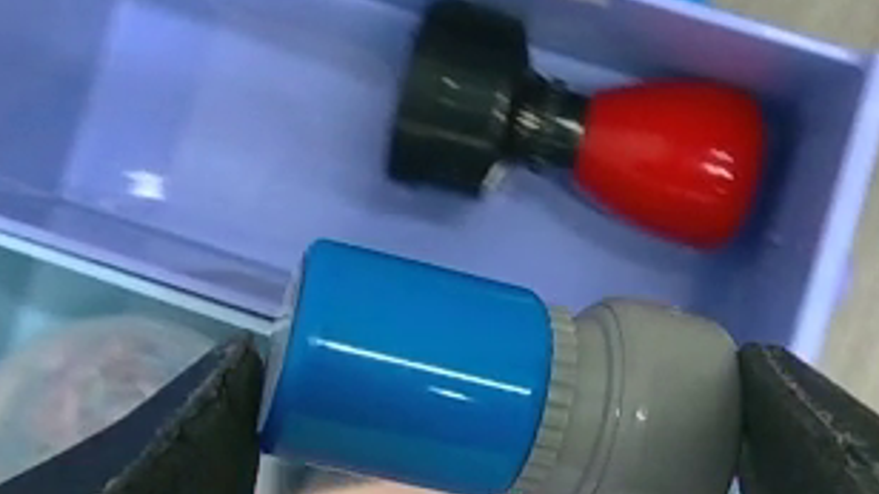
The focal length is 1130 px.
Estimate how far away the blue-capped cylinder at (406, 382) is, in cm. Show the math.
True size ≈ 2.6 cm
Endpoints: (385, 477), (432, 266)
Apparent size = √((432 − 385)² + (477 − 266)²) = 216 px
Depth = focal length × true size / apparent size = 1130 × 2.6 / 216 = 13.6 cm
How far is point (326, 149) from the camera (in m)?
0.265
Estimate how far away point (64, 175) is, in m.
0.263
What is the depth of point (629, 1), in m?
0.196
